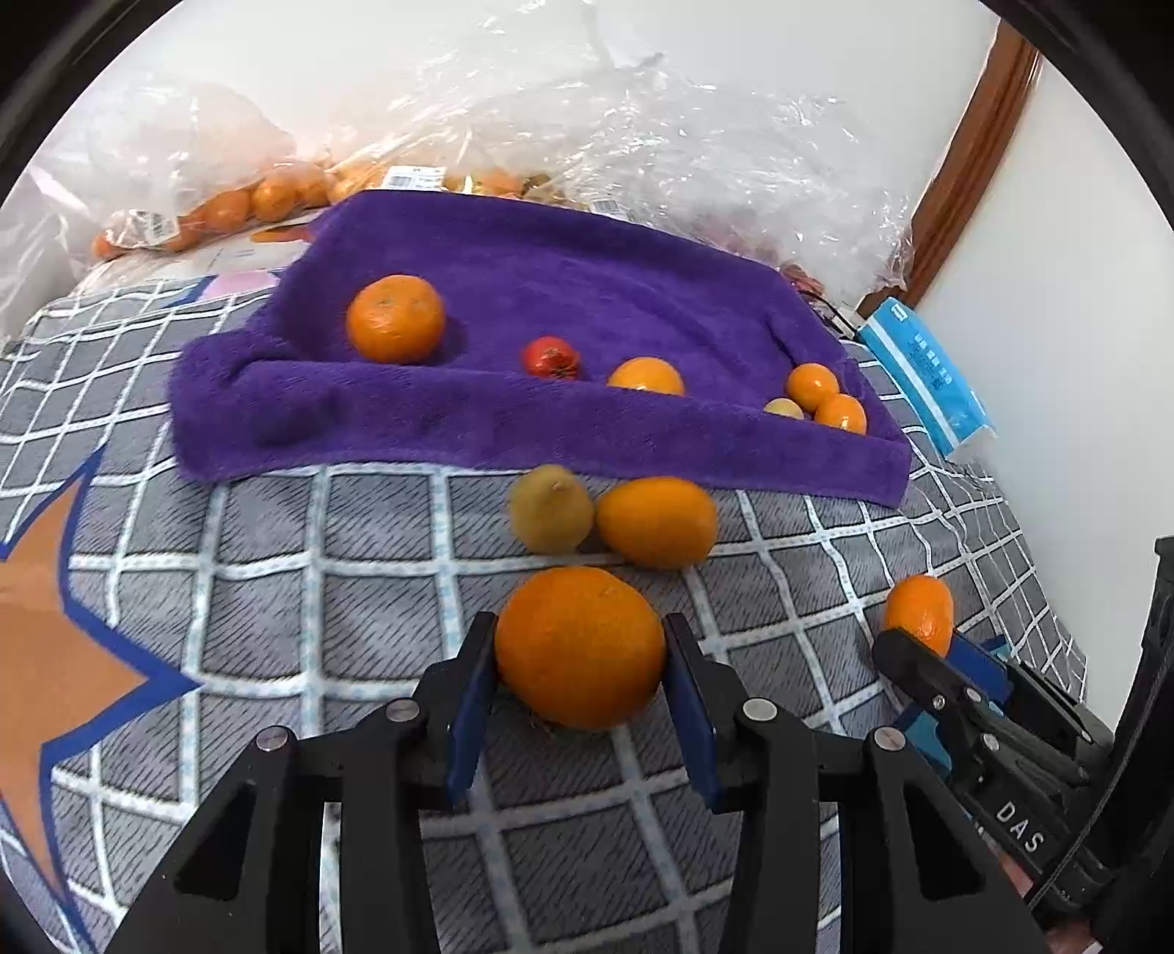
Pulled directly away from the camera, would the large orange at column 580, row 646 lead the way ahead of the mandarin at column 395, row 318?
No

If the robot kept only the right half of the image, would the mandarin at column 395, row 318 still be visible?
No

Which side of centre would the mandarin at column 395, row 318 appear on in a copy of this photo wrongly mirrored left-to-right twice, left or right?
Left

